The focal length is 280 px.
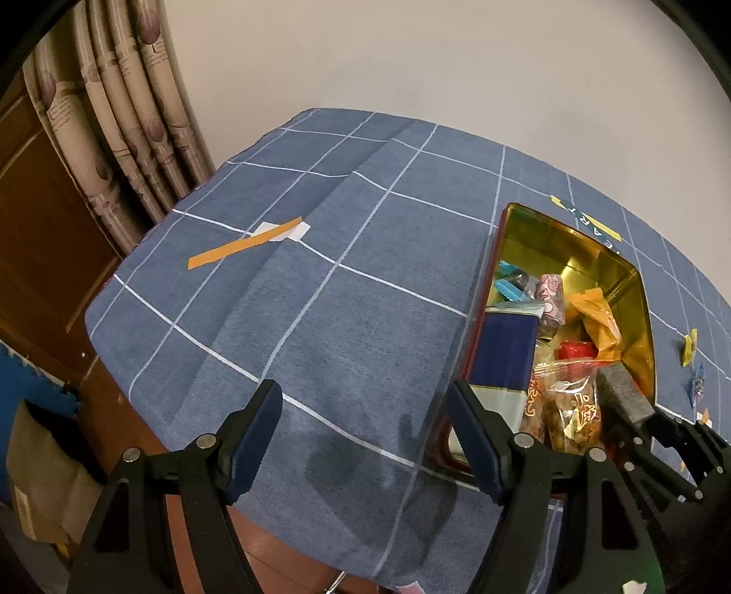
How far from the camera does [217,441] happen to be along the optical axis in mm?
70

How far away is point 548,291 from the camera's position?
0.195 m

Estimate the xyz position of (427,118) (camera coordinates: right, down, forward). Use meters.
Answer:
(0.114, -0.349, 0.416)

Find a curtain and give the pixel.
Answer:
(114, 119)

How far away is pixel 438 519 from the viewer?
0.468 feet

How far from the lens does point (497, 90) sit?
0.313m

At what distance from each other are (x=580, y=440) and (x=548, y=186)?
362mm

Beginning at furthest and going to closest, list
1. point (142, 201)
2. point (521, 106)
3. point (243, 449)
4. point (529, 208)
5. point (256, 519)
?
point (142, 201) > point (521, 106) > point (529, 208) > point (256, 519) > point (243, 449)

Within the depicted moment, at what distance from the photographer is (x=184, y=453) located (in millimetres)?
62

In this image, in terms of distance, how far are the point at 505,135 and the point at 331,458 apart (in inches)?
20.48

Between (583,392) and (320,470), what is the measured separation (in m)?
0.190

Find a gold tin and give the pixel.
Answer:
[538,237]

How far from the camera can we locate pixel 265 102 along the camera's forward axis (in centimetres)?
51.3

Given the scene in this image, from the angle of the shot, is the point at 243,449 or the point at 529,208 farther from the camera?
the point at 529,208

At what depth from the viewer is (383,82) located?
389mm

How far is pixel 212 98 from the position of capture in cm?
54.0

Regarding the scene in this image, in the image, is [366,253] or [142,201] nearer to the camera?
[366,253]

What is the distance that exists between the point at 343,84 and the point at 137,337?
544mm

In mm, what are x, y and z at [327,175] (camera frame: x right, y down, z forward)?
(-47, -174, 331)
